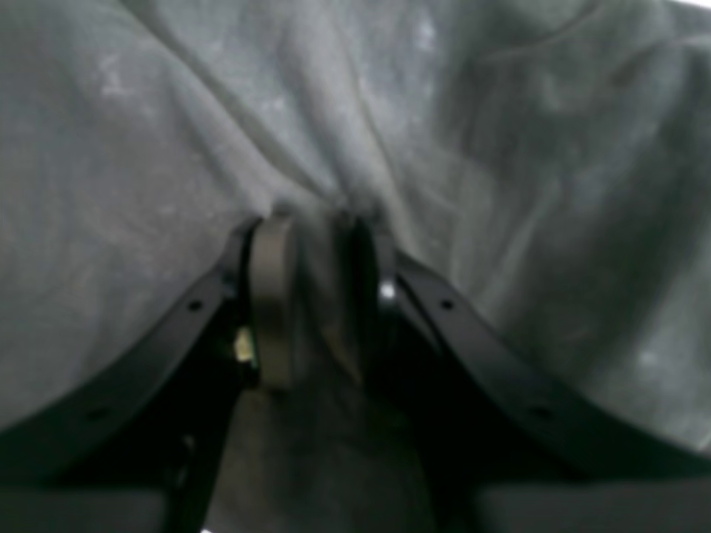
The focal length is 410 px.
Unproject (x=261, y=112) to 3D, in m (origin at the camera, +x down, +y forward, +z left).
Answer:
(-0.042, 0.110, 0.026)

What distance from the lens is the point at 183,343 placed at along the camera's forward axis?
0.069m

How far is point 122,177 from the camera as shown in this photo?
0.108m

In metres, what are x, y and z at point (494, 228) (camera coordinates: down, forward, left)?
(-0.010, 0.111, -0.036)

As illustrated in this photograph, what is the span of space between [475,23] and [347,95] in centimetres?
4.0

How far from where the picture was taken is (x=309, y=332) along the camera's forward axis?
109 millimetres

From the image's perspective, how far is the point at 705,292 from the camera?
9.8 centimetres

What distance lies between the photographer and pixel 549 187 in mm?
109

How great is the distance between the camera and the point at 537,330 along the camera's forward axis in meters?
0.108

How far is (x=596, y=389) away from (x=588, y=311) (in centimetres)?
1.8

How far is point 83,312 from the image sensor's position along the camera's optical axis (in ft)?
0.349

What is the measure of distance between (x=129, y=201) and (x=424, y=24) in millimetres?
95

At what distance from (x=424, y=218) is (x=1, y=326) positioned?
0.122m

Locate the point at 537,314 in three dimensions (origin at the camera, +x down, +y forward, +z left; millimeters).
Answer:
(12, 108, -46)

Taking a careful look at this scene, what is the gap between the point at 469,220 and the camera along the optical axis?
11.2cm

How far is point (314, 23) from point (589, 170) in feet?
0.267

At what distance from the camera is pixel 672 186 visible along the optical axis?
103 mm
